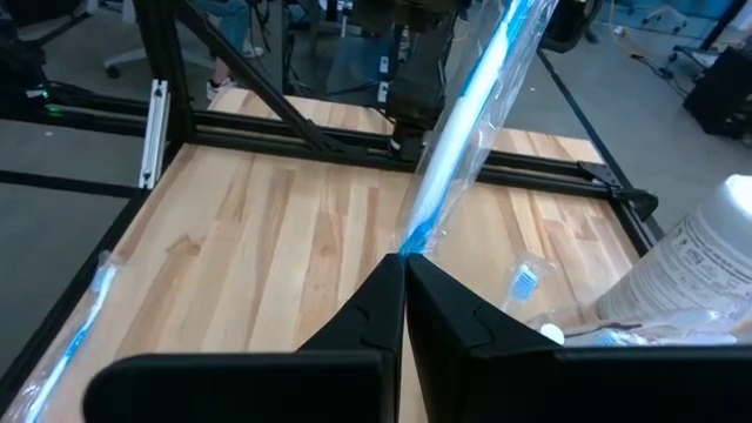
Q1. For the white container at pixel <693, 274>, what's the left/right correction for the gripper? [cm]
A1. 30.1 cm to the right

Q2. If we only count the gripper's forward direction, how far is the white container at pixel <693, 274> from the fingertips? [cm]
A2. About 22.8 cm

